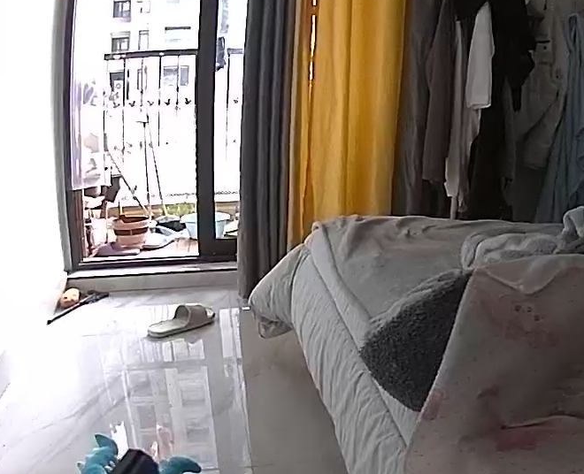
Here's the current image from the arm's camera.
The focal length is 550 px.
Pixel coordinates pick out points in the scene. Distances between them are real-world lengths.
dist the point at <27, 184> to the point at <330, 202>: 1.12 m.
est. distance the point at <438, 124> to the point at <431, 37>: 0.36 m.
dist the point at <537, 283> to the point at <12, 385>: 1.47 m.
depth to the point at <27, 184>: 1.77 m.
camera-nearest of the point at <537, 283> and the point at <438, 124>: The point at <537, 283>.
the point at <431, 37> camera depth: 1.92 m.
